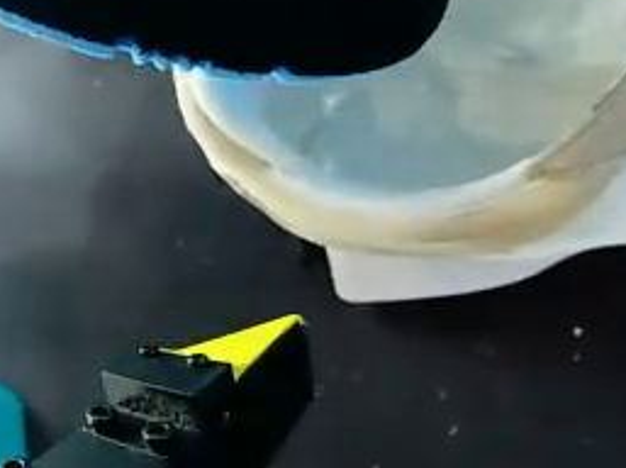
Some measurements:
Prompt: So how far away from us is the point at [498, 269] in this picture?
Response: 165 mm.

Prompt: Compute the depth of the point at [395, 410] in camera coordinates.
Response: 190 mm.

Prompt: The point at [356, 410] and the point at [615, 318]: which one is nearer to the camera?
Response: The point at [615, 318].

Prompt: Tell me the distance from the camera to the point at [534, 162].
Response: 97 mm.

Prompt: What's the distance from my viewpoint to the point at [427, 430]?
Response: 184 mm.

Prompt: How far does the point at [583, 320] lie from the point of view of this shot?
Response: 167 mm.

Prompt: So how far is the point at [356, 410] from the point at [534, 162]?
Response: 134 mm.

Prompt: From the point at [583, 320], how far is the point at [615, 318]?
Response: 12 mm.

